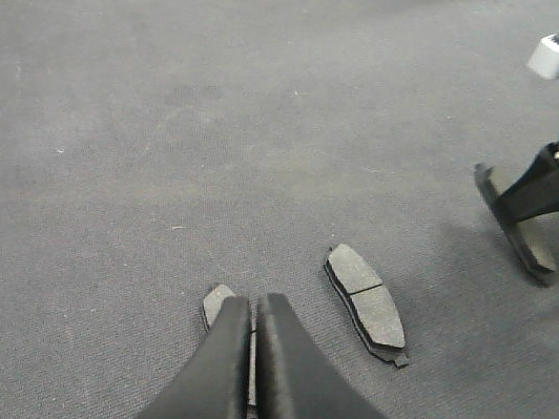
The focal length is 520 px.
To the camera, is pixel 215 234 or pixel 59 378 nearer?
pixel 59 378

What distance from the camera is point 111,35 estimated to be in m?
0.69

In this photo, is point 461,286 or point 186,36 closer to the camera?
point 461,286

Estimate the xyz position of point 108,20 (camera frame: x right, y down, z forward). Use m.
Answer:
(-0.239, -0.265, 0.719)

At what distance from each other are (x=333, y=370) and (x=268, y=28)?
0.71 meters

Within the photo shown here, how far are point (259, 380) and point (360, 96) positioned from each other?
0.56 m

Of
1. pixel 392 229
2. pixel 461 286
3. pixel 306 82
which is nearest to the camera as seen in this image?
pixel 461 286

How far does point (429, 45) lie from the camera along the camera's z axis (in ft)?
2.40

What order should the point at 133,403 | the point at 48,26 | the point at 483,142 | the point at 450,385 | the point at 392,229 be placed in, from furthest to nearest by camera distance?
1. the point at 48,26
2. the point at 483,142
3. the point at 392,229
4. the point at 450,385
5. the point at 133,403

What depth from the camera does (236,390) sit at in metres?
0.08

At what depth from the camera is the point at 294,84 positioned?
2.097 ft

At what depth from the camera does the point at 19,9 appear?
0.72m

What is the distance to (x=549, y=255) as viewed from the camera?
1.489ft

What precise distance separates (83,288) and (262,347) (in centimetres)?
34.6

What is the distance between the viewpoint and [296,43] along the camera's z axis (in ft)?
2.33

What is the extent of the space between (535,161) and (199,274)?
0.913ft

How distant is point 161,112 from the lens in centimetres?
58.0

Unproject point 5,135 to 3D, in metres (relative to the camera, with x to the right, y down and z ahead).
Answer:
(-0.286, -0.077, 0.533)

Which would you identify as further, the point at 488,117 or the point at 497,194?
the point at 488,117

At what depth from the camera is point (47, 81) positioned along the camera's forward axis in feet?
1.99

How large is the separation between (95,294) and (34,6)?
0.53 metres

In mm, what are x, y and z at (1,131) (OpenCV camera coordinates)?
(-292, -82, 537)

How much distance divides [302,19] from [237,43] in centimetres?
12.0
